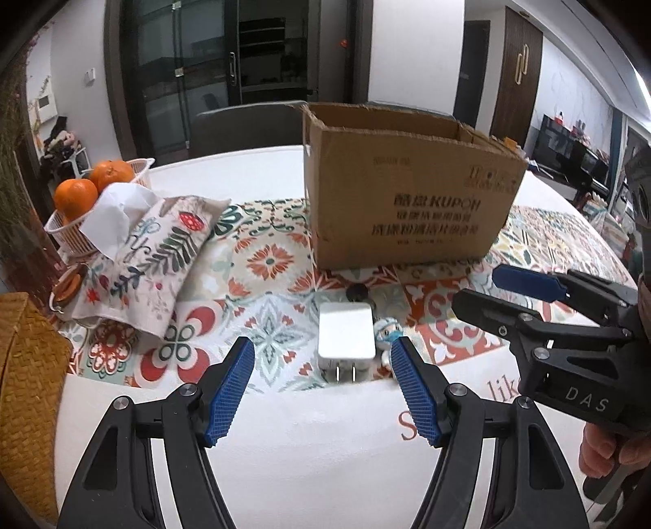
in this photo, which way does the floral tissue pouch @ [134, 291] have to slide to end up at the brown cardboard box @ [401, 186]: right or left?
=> right
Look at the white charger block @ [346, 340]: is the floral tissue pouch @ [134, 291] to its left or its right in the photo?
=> left
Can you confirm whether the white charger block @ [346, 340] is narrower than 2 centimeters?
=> nope
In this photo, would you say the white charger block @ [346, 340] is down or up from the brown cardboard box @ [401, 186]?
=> down
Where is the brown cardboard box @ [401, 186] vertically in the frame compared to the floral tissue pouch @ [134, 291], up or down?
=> up
